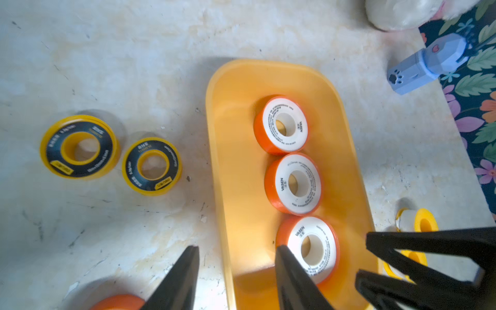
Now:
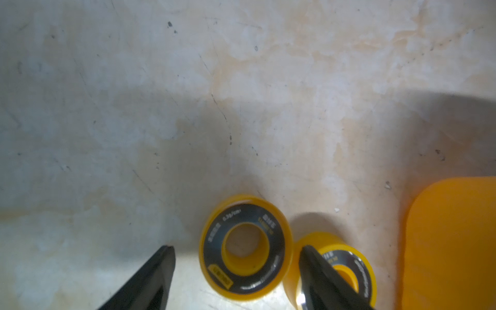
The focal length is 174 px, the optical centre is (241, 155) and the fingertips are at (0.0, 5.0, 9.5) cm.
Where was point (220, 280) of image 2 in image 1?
[62, 169]
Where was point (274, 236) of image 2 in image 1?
[103, 139]
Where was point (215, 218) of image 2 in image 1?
[54, 132]
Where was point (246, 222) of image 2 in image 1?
[79, 132]
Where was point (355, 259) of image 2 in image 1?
[164, 145]
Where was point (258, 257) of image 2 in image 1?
[95, 154]
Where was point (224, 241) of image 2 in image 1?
[62, 145]
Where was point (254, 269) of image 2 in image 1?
[89, 160]
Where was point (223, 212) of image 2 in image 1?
[60, 127]
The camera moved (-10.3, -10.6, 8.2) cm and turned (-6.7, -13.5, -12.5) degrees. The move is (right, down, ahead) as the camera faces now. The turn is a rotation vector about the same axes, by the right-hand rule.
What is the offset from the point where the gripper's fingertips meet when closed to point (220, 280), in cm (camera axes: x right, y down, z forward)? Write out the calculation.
Match in image 1: (62, 169)
Lens distortion: small
With the camera's turn undone = (62, 169) rotated by (6.7, 13.5, 12.5) degrees = (133, 119)
Shift in y = 119 - 280 = -161 px
Pixels from centre = 119 - 155 = -36 px
Depth = (focal length * move down - pixels from centre * move ahead) / shift = (174 * (-10.6) - (-36) * 8.2) / (-161) = (-1844.4 - (-295.2)) / (-161) = -1549.2 / (-161) = 9.6 cm
Right of the camera ≈ -1.2 cm
Down from the camera ≈ 6.5 cm
From the fingertips = (right, down, depth) - fingertips = (-1.2, 6.5, 9.6) - (0.0, 5.0, 9.5) = (-1.2, 1.5, 0.1) cm
Would the fingertips close on that exact spot? maybe
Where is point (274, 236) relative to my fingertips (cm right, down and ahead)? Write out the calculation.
Match in image 1: (103, 139)
Lens distortion: small
With the camera's turn undone = (103, 139) rotated by (6.7, 13.5, 12.5) degrees = (165, 100)
Shift in y = 100 - 236 = -136 px
Pixels from centre = 100 - 155 = -55 px
Depth = (focal length * move down - pixels from centre * move ahead) / shift = (174 * (-10.6) - (-55) * 8.2) / (-136) = (-1844.4 - (-451)) / (-136) = -1393.4 / (-136) = 10.2 cm
Right of the camera ≈ 2.0 cm
Down from the camera ≈ 4.5 cm
From the fingertips = (right, down, depth) - fingertips = (2.0, 4.5, 10.2) - (0.0, 5.0, 9.5) = (2.0, -0.5, 0.7) cm
Would the fingertips close on that exact spot? maybe
